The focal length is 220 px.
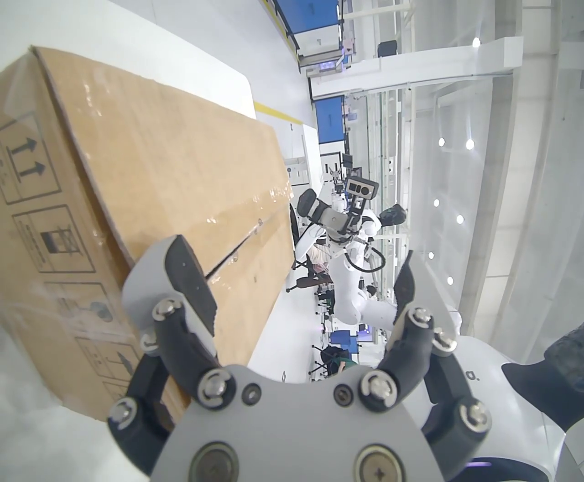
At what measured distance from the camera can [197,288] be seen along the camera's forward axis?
9.2 centimetres

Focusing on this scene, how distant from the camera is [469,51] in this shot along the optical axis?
5.21m

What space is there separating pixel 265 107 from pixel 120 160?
317.3 centimetres

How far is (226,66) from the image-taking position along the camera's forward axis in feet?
1.71

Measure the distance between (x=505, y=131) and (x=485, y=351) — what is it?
27.199ft

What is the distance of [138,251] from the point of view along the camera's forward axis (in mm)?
92

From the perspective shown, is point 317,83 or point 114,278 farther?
point 317,83

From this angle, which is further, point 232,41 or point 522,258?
point 522,258

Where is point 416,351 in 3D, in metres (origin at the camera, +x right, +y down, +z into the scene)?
(0.036, 0.034, 0.065)

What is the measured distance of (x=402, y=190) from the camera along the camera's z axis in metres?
8.07

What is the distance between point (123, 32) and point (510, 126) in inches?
335.27

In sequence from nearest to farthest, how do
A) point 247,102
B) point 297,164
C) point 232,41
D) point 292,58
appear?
point 247,102, point 232,41, point 297,164, point 292,58

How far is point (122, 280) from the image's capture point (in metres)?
0.09

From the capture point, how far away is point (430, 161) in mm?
7499

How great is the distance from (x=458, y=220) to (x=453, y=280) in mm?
2249

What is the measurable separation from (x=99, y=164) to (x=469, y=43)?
8.98m

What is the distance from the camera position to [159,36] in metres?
0.31

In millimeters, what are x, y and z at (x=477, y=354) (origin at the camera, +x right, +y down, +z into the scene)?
(393, 252, 455)

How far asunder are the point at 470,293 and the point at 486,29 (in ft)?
26.18

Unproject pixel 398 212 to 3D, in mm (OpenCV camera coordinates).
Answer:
(955, -273, 2058)

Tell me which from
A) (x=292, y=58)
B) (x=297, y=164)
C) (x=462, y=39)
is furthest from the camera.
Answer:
(x=462, y=39)

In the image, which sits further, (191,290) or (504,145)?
(504,145)

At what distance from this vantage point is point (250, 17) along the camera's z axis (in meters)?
2.33
